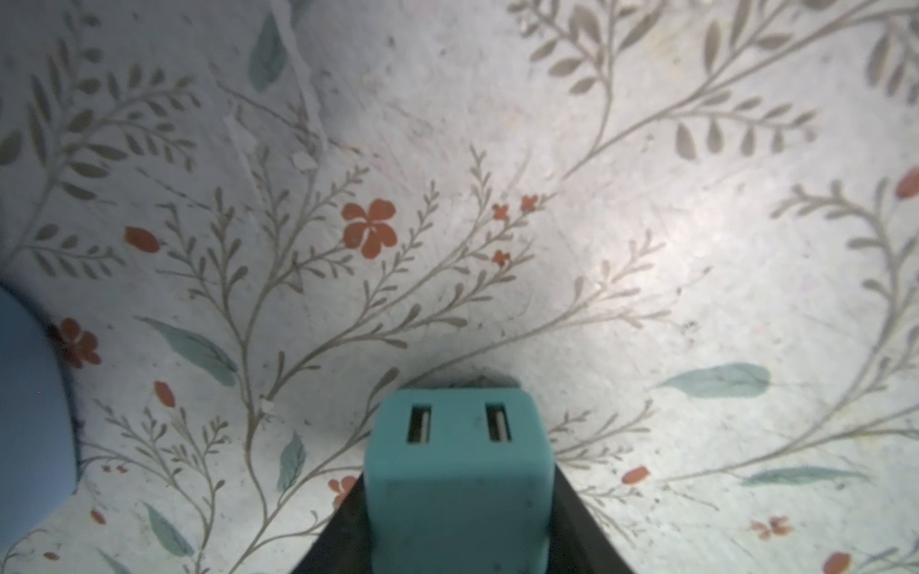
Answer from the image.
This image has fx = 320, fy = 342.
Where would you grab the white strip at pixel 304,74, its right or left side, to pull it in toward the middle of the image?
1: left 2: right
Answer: 2
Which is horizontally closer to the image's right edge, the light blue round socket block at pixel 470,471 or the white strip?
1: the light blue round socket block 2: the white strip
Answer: 1
